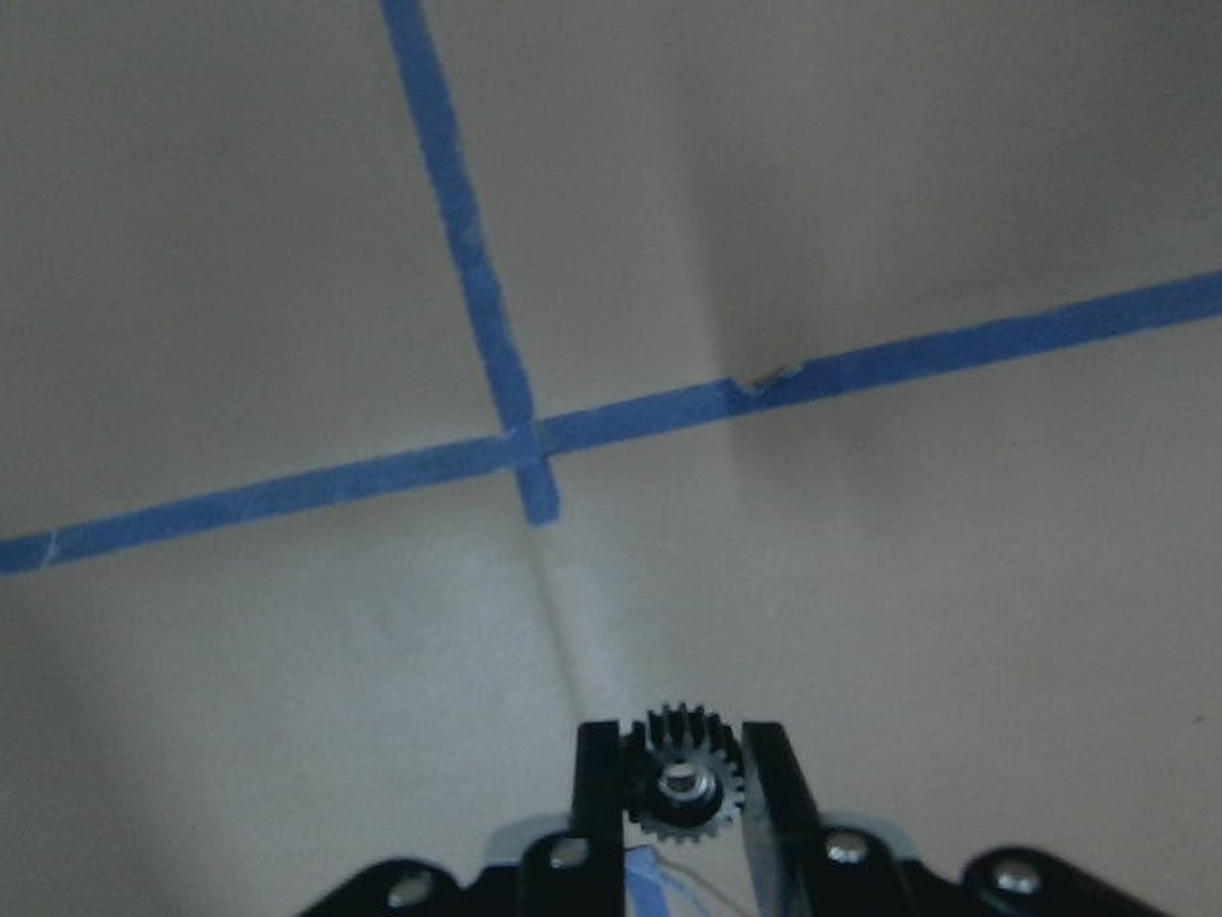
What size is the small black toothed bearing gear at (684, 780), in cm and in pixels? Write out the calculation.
Actual span ≈ 2.1 cm
Endpoints: (684, 705), (684, 839)
Span in the image = 839 − 705 = 134 px
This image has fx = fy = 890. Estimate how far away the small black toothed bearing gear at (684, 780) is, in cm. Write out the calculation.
Depth = focal length × actual span / span in the image = 890 × 2.1 / 134 = 13.9 cm
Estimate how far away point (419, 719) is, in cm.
25.0
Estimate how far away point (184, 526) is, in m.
0.24
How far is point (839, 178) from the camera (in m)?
0.20
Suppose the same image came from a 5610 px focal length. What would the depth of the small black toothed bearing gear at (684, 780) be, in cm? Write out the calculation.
Depth = focal length × actual span / span in the image = 5610 × 2.1 / 134 = 87.9 cm
